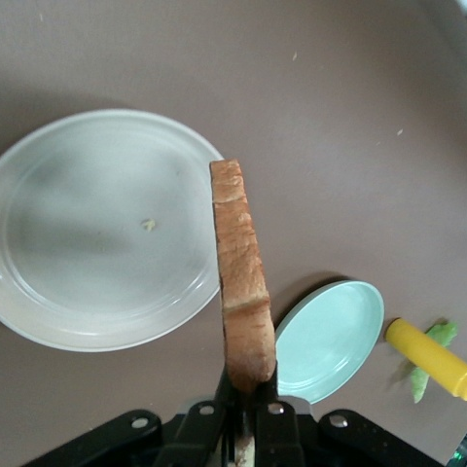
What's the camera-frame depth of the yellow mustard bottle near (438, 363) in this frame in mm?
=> I'd say 562 millimetres.
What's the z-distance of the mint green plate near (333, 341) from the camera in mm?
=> Depth: 542 millimetres.
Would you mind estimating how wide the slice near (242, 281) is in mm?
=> I'd say 17 millimetres.
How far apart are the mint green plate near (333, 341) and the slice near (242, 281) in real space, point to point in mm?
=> 430 millimetres
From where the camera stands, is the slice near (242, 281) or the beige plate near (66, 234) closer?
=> The slice is the nearer one.
